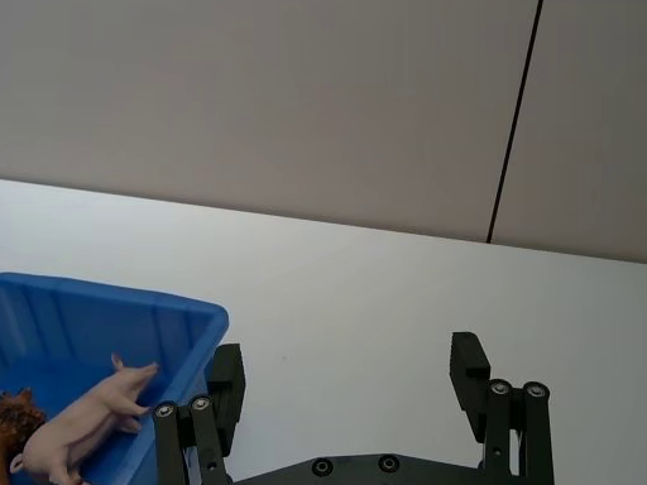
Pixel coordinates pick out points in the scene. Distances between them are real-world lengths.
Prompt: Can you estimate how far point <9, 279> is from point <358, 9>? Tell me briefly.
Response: The distance from point <358, 9> to point <9, 279> is 35.9 cm.

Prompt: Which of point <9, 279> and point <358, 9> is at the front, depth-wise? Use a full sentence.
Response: From the camera's viewpoint, the closer of point <9, 279> and point <358, 9> is point <9, 279>.

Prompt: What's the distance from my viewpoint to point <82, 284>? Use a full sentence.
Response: From the viewpoint of this photo, point <82, 284> is 34.4 cm away.

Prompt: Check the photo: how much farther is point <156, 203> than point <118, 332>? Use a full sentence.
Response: With point <118, 332> set to zero depth, point <156, 203> sits at 23.0 cm.

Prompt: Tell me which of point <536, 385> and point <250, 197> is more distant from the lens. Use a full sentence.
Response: Of point <536, 385> and point <250, 197>, the one sitting further away is point <250, 197>.

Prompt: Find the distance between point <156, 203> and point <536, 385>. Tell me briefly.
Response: The 3D distance between point <156, 203> and point <536, 385> comes to 50.8 cm.

